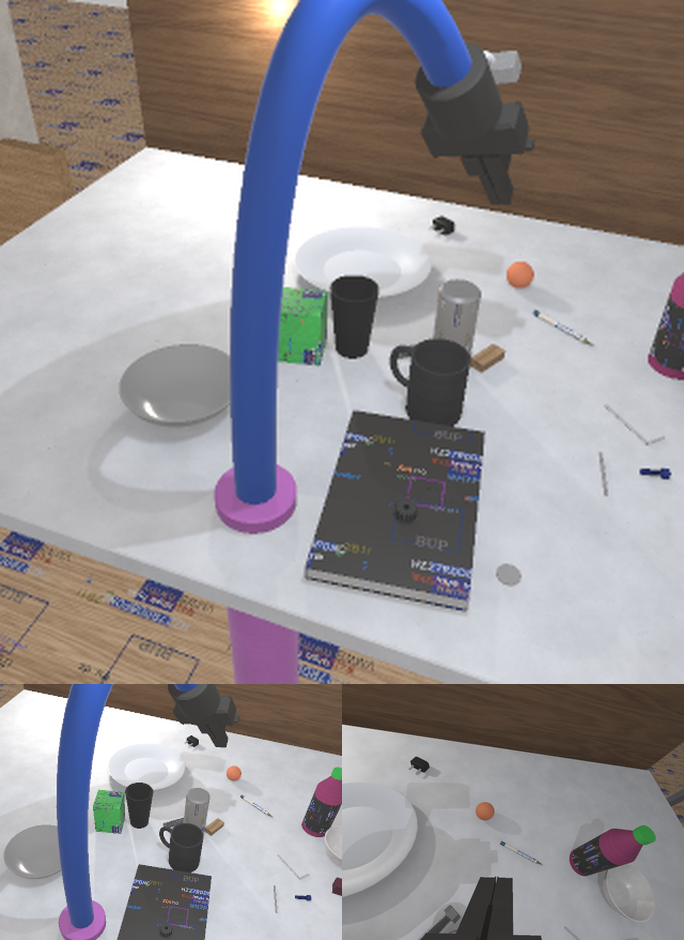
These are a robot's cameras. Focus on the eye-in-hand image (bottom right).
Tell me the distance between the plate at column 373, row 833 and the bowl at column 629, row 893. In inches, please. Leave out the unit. 22.5
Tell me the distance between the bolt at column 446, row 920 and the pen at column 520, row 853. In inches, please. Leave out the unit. 7.3
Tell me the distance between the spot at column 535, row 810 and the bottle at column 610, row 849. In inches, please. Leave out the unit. 8.3
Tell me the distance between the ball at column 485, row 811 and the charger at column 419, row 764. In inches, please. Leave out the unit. 7.7
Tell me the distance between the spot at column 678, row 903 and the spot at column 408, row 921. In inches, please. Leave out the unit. 24.3
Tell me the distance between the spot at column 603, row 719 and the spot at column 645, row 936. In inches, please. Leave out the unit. 22.1
